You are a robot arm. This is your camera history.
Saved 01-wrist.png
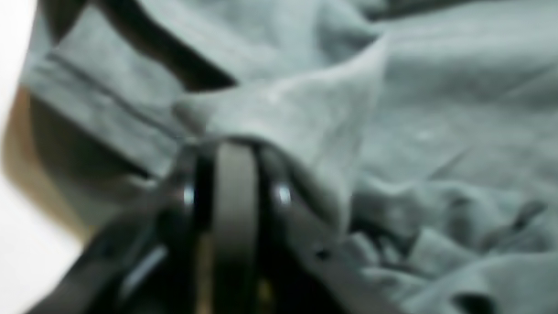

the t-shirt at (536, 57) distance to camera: 25.7 cm
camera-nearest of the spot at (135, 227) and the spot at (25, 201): the spot at (135, 227)
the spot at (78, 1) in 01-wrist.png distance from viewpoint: 22.0 cm
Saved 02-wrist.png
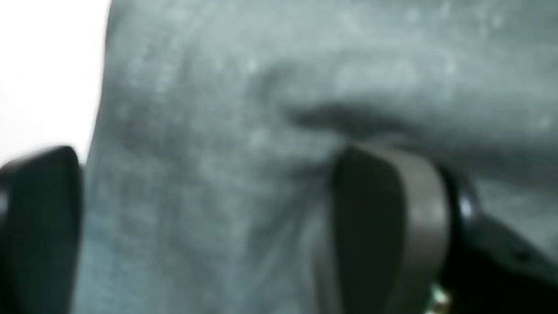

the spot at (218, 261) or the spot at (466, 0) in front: the spot at (218, 261)
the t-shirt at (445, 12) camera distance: 12.5 cm
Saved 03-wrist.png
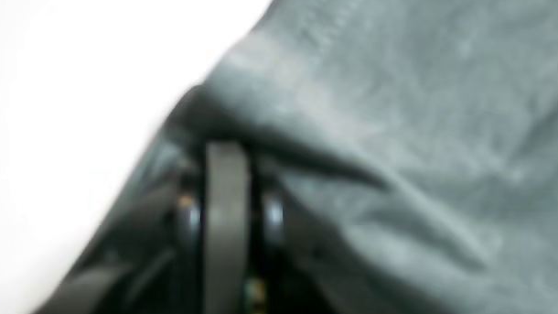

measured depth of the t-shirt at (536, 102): 13.6 cm
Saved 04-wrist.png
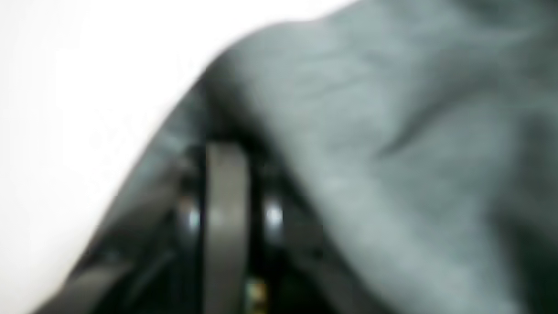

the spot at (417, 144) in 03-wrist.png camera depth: 13.2 cm
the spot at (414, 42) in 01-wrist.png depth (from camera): 24.5 cm
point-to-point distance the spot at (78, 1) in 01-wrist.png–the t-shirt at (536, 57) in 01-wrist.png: 21.4 cm
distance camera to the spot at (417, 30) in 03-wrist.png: 13.8 cm
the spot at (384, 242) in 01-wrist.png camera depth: 20.5 cm
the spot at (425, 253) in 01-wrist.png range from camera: 20.1 cm
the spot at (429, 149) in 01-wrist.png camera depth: 23.5 cm
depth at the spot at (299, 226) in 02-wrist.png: 10.8 cm
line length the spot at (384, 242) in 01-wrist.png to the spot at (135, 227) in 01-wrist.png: 13.7 cm
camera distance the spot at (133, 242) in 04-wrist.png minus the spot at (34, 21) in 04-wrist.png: -4.3 cm
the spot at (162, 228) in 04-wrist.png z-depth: 9.1 cm
